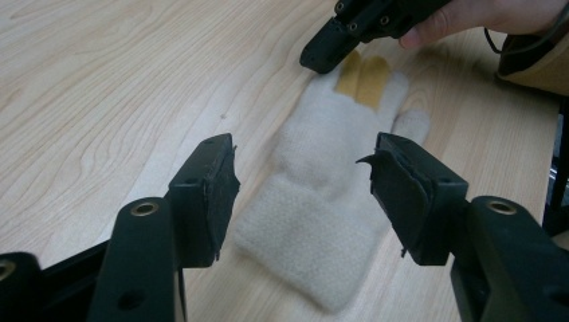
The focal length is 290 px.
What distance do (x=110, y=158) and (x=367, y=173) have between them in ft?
0.553

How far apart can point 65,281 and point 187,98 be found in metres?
0.168

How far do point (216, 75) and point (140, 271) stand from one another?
0.195 m

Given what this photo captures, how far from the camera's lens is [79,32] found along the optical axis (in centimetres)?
22.6

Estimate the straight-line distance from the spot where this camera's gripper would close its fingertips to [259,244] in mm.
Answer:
74

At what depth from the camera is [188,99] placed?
21.3cm

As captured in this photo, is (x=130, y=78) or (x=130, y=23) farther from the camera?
(x=130, y=23)

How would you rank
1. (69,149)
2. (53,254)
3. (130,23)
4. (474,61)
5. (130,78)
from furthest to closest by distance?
(474,61)
(130,23)
(130,78)
(69,149)
(53,254)

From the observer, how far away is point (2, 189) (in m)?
0.166

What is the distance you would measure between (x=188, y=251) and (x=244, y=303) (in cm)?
9.3

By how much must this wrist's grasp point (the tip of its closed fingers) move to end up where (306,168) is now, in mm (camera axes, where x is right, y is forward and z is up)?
(3, 64, -2)

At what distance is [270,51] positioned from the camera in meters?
0.248

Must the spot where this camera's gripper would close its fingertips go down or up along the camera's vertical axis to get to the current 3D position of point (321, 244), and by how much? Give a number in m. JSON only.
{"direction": "down", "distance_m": 0.046}

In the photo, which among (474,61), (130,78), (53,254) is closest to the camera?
(53,254)

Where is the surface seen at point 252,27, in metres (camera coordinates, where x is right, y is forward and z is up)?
(-0.028, 0.259, 0.119)

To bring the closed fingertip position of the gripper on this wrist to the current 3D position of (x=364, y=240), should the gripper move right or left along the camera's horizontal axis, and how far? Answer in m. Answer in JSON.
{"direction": "right", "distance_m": 0.038}

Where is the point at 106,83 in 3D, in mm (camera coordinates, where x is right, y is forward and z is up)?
(-129, 209, 56)

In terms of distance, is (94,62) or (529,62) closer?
(94,62)

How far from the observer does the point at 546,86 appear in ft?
0.828

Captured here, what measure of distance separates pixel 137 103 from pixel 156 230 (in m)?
0.168

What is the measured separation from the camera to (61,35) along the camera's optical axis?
0.223 m

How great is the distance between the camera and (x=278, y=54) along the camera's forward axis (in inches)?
9.75

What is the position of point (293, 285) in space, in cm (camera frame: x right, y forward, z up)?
(0.5, 15.7, -6.7)

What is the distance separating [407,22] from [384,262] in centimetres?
15.4

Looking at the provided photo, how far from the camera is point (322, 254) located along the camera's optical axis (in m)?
0.165

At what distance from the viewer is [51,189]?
17.0 centimetres

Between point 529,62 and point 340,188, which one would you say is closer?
point 340,188
